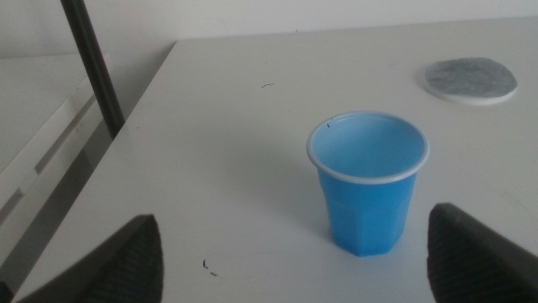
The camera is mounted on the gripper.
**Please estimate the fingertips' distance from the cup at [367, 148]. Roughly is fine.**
The gap is 19 centimeters.

